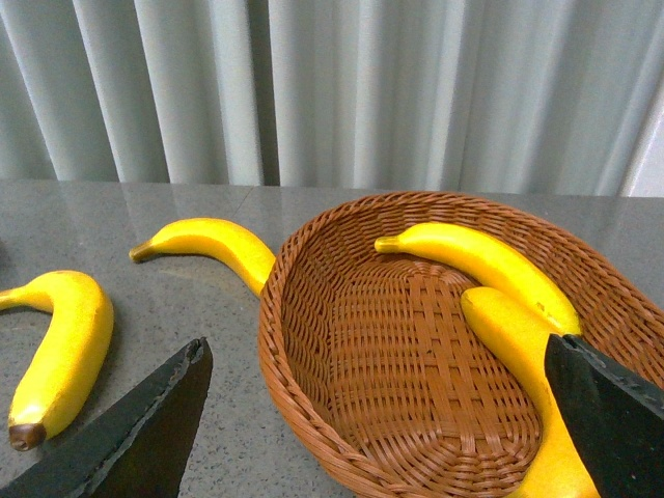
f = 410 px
Where along the depth axis is the point at [485, 68], counting from the camera in inches? No need to be exact.
Answer:
22 inches
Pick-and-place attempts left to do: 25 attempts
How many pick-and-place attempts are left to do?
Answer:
25 attempts.
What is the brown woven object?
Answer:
A wicker basket.
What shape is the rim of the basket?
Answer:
The rim of the basket is a rounded oval.
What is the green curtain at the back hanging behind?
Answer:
The curtain is pale grey, not green; it hangs behind the table.
For this image, determine the depth of the table bananas at [209, 244]. [inches] No need to be exact.
Answer:
17 inches
i need the depth for the point at [452, 196]
[inches] No need to be exact.
Answer:
16 inches
